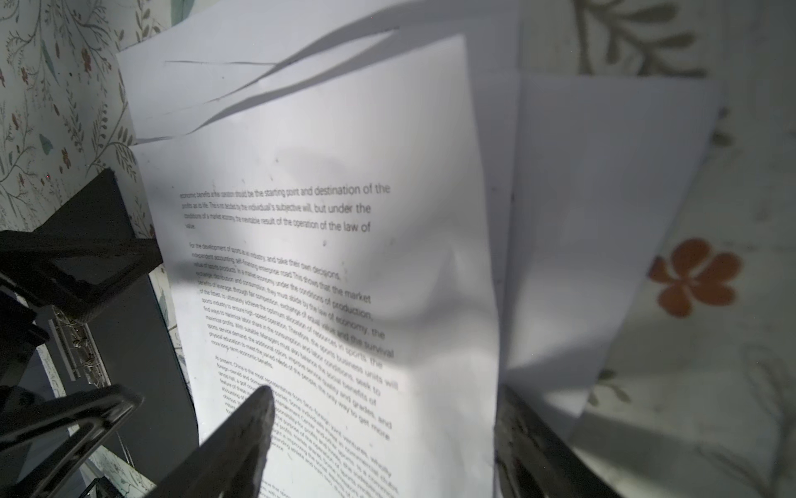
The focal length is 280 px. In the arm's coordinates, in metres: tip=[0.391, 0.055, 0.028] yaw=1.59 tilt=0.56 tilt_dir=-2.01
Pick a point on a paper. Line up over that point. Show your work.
Paper: pixel (612, 137)
Going straight down, the gripper lands at: (404, 369)
Gap right in the picture: about 0.054 m
Gap up in the picture: about 0.078 m
Picture right, in the arm's axes = (cos(yaw), sin(yaw)) = (cos(1.59), sin(1.59)) = (-0.019, 1.000)
Picture up, in the arm's axes = (-sin(yaw), cos(yaw)) = (-1.000, -0.019)
Move = gap right * picture right + gap up * picture up = 0.054 * (-0.019, 1.000) + 0.078 * (-1.000, -0.019) = (-0.079, 0.053) m
Goal = tip + move = (0.391, 0.055) + (-0.079, 0.053) = (0.312, 0.108) m
Length of the move = sqrt((-0.079)^2 + 0.053^2) = 0.095 m
Lined up before the move (within 0.02 m)? 0.095 >= 0.02, so no
